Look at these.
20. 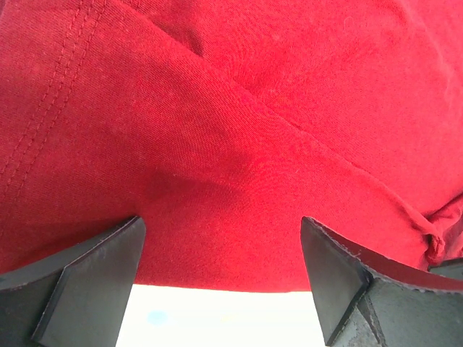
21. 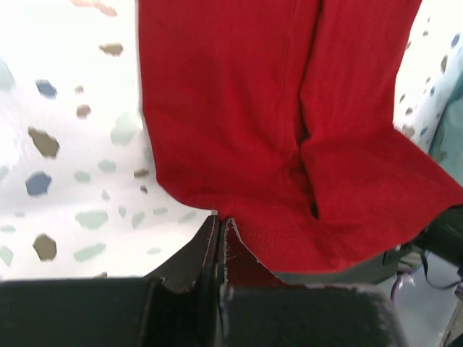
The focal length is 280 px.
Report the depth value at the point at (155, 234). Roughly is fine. From the look of it, the point at (155, 234) is 22 cm from the camera.
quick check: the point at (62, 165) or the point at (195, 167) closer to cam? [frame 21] Comparing the point at (62, 165) and the point at (195, 167), the smaller distance from the camera belongs to the point at (62, 165).
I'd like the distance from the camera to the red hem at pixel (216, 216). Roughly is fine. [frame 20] Seen from the camera, the red hem at pixel (216, 216) lies at a depth of 16 cm.
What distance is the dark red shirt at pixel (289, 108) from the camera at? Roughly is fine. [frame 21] The estimated depth of the dark red shirt at pixel (289, 108) from the camera is 23 cm.
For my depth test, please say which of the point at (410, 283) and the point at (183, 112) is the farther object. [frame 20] Of the point at (410, 283) and the point at (183, 112), the more remote from the camera is the point at (183, 112).
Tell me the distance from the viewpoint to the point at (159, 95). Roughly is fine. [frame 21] From where the picture was taken, the point at (159, 95) is about 18 cm away.
